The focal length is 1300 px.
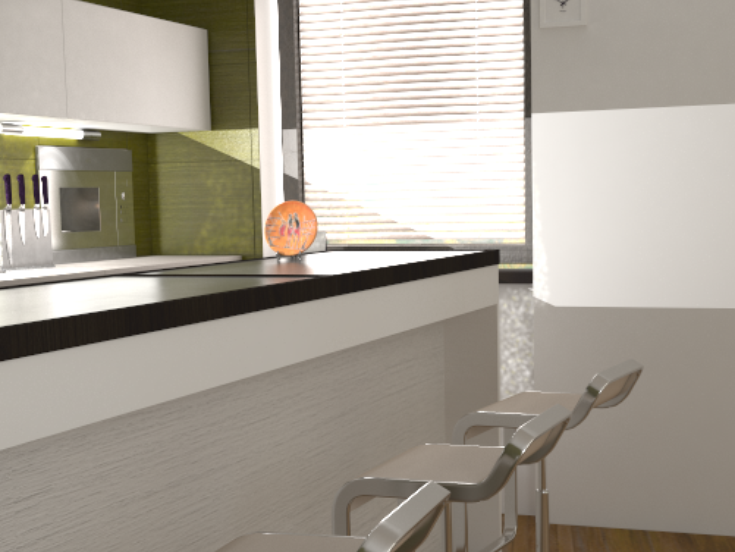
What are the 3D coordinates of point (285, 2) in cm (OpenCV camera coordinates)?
(-36, -119, 579)

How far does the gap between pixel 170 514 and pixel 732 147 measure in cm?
280

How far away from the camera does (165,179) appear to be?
589 centimetres

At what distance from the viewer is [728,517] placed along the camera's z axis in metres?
4.93

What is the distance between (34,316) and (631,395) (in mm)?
3178

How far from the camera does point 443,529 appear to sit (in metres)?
2.87

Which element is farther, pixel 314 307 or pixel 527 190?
pixel 527 190

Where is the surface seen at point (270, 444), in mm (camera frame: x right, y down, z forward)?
(-256, 446, 3442)

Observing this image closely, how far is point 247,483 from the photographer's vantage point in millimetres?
3319

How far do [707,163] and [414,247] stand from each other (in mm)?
1349

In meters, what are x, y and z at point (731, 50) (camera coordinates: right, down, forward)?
(1.35, -0.83, 4.82)

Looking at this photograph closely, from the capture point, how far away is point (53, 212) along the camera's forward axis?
525 centimetres

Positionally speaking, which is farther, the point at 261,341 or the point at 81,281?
the point at 81,281

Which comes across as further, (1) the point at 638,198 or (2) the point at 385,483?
(1) the point at 638,198

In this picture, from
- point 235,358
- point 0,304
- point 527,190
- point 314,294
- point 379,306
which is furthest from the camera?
point 527,190

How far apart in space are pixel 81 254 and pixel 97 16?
100 centimetres

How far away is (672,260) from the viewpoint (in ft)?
16.3

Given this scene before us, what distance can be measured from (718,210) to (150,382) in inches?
117

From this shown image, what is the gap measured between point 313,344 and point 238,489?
424mm

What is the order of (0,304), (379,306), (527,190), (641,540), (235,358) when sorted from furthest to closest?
(527,190) > (641,540) > (379,306) > (235,358) > (0,304)

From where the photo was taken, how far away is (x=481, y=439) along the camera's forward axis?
4721 mm

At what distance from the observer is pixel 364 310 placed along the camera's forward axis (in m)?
3.51

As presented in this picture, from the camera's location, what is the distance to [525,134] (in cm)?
541
